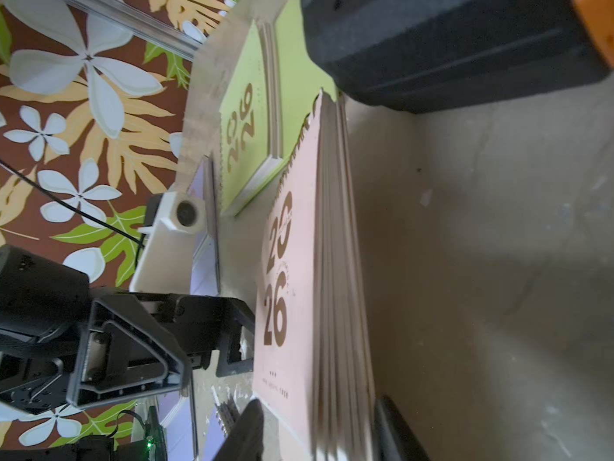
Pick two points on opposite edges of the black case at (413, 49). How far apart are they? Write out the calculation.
Real size: about 9.7 cm
Opposite edges: (307, 49), (595, 49)
Apparent size = 595 - 307 = 288 px
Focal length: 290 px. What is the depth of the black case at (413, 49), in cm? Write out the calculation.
Depth = focal length * real size / apparent size = 290 * 9.7 / 288 = 9.8 cm
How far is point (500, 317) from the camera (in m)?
0.117
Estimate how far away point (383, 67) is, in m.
0.105
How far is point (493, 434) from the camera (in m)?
0.114
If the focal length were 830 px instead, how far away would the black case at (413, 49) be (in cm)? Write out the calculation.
Depth = focal length * real size / apparent size = 830 * 9.7 / 288 = 28.0 cm
